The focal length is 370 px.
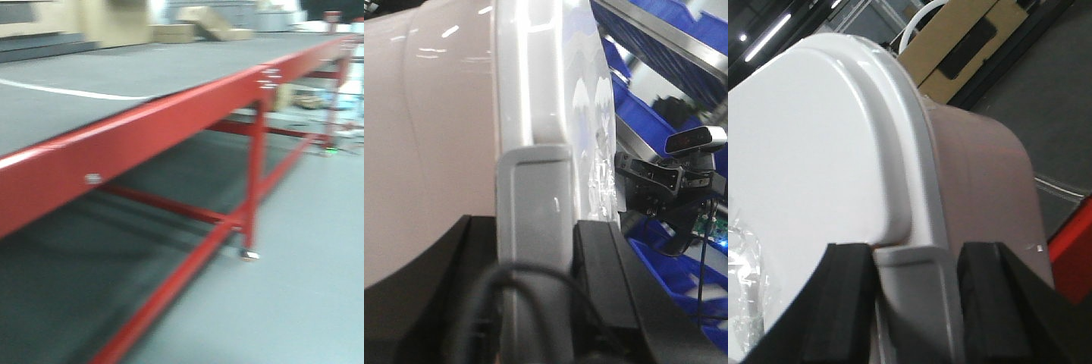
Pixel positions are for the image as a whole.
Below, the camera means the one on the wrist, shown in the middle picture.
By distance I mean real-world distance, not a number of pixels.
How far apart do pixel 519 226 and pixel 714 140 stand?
397mm

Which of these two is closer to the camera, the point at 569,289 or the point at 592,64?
the point at 569,289

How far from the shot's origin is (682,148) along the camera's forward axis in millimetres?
459

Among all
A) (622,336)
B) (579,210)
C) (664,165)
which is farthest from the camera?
(664,165)

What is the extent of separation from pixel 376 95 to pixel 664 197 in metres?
0.341

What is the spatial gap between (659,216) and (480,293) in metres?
0.384

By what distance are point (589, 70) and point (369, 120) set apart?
0.349 feet

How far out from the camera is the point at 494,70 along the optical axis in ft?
0.324

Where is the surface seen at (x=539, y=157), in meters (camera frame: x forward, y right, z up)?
(0.089, -0.002, 0.006)

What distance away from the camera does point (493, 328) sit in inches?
3.24

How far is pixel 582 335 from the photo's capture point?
3.16 inches

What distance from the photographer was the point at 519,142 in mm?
92

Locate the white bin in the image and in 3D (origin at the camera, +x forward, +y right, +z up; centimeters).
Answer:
(380, 151), at (15.9, -7.1, 1.3)

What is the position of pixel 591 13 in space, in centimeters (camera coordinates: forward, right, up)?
(20.4, 2.4, 9.1)

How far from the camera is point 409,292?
0.234 feet

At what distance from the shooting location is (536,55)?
0.100 m

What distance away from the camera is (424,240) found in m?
0.167

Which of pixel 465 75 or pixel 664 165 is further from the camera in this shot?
pixel 664 165
